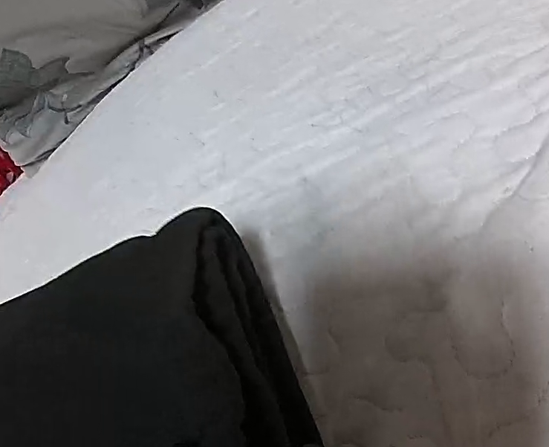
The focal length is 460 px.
is the spot at <275, 68> behind the spot at <65, 161> depth-wise
True or false? False.
I'm trying to figure out how much farther back the spot at <321, 355> is than the spot at <440, 428>. Any idea? Roughly is fine. by 3 centimetres
Tell me which of the spot at <477, 197> and the spot at <60, 55> sits nearer to the lens. The spot at <477, 197>, I think.
